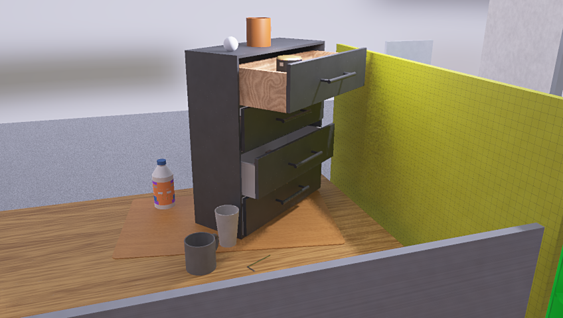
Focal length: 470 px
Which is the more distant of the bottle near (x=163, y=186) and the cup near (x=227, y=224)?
Probably the bottle.
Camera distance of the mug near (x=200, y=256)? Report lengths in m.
1.21m from the camera.
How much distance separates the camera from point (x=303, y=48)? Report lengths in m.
Point (x=303, y=48) sits about 1.63m away.
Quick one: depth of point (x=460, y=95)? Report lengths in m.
Looks like 1.16m.
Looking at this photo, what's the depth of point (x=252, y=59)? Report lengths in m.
It's 1.58m away.
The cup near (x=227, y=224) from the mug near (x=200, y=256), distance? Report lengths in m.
roughly 0.14m
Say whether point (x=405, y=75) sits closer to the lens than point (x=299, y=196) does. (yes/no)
yes
